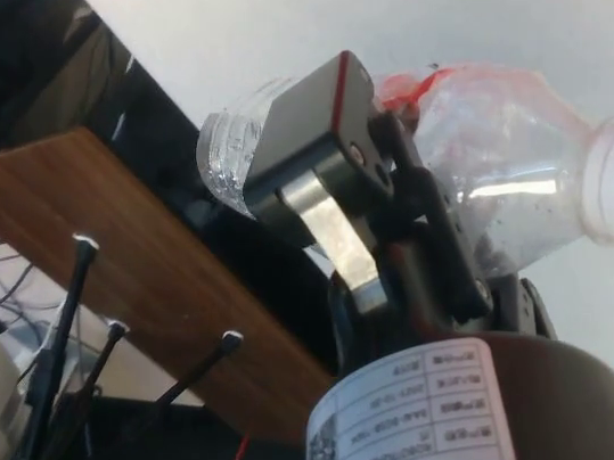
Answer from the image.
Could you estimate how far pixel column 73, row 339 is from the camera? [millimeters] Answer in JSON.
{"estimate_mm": 1404}
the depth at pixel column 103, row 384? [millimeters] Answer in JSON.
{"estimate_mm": 1637}
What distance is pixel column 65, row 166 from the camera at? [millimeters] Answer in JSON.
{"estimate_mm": 857}
